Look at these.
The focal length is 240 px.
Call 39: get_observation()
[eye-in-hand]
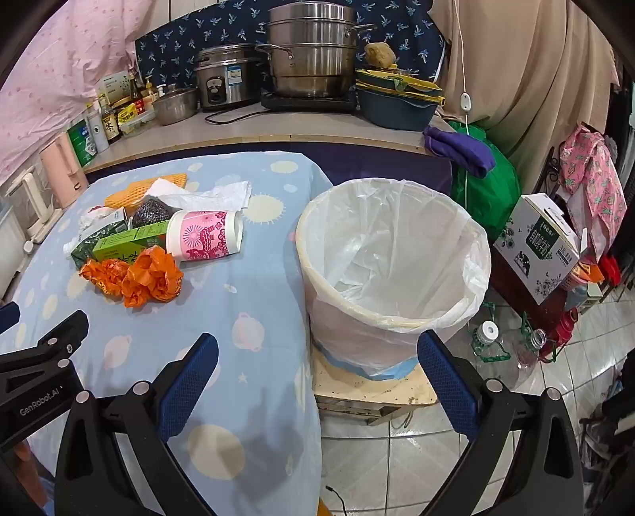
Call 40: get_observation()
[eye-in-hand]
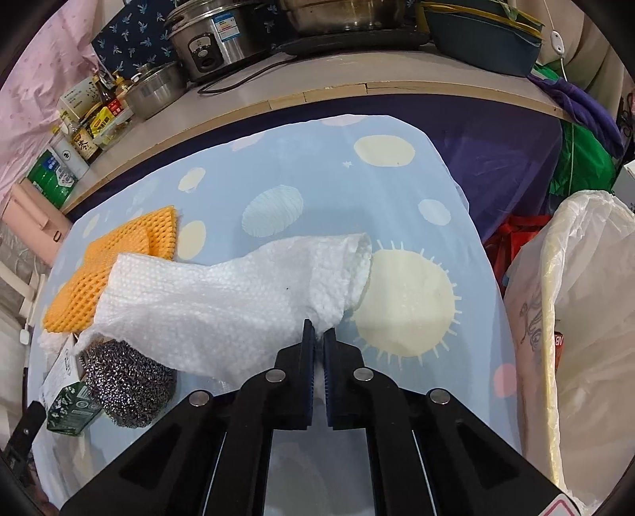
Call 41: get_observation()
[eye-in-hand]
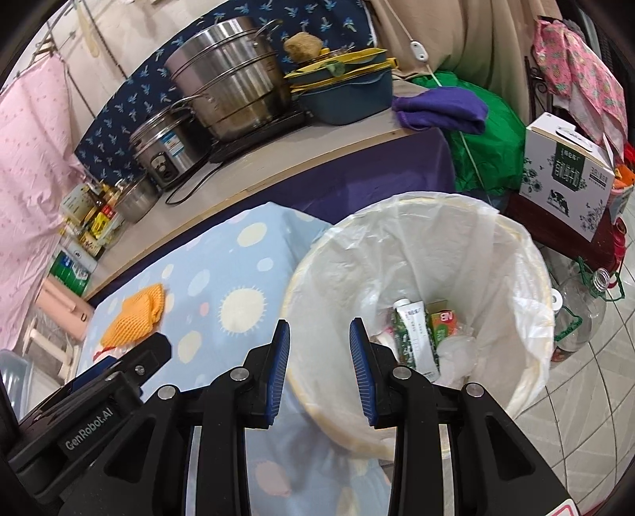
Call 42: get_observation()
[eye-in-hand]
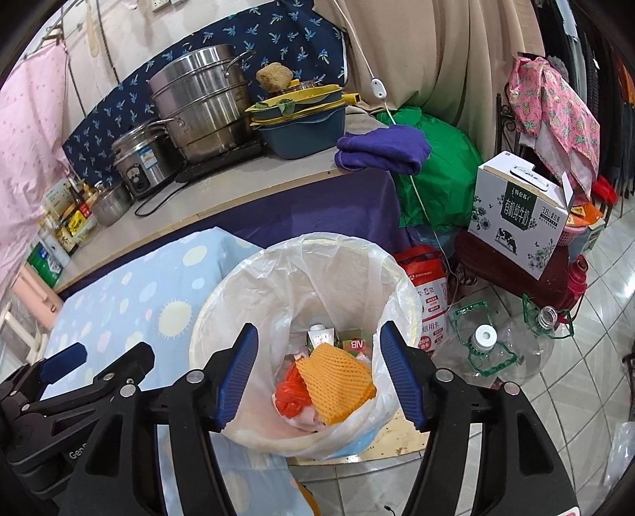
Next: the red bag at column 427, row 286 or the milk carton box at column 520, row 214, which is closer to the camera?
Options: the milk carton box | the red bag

the milk carton box

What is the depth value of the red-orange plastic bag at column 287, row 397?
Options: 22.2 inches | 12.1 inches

12.1 inches

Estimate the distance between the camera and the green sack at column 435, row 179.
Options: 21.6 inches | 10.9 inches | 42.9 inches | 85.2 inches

21.6 inches

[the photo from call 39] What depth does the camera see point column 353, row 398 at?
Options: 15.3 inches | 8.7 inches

15.3 inches

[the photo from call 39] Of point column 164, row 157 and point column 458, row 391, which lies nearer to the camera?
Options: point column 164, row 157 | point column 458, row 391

point column 458, row 391

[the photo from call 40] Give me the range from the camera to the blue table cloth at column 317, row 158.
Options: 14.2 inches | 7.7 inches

7.7 inches

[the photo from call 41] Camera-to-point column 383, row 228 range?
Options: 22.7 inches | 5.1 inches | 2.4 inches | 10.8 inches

10.8 inches

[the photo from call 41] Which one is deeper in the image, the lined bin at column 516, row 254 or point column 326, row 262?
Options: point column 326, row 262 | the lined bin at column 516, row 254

point column 326, row 262

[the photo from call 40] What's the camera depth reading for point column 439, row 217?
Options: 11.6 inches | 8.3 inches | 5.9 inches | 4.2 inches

5.9 inches

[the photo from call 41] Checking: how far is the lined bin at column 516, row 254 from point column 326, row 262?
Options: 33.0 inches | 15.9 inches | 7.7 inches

7.7 inches

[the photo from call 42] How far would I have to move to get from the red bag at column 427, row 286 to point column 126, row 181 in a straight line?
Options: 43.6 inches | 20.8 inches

43.6 inches

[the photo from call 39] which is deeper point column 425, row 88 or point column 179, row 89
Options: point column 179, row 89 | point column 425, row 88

point column 179, row 89

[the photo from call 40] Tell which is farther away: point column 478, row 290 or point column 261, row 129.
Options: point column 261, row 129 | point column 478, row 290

point column 261, row 129

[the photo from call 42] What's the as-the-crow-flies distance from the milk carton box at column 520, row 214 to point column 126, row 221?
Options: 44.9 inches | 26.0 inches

44.9 inches

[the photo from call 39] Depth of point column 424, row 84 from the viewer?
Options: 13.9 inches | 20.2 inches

20.2 inches

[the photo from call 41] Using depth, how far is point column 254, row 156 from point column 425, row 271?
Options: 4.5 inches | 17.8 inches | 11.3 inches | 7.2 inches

17.8 inches

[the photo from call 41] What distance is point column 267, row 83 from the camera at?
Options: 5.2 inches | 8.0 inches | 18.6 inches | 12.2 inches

18.6 inches

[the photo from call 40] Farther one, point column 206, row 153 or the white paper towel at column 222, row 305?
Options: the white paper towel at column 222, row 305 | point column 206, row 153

point column 206, row 153

